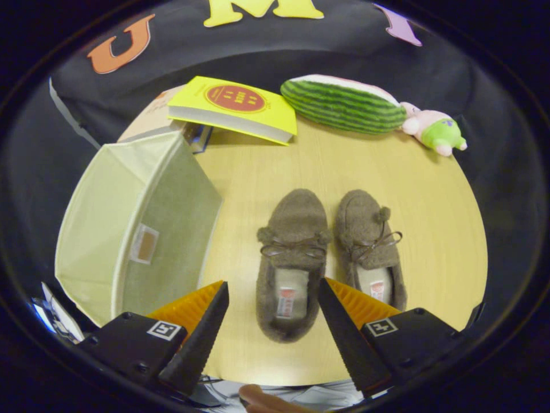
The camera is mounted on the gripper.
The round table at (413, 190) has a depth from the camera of 30 centimetres.
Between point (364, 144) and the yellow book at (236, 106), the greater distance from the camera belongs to point (364, 144).
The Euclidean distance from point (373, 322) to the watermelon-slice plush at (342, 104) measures 41 centimetres.
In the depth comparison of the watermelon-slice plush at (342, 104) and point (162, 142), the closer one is point (162, 142).
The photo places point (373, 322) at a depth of 6 centimetres.
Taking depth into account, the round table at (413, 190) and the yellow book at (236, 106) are 41 centimetres apart.
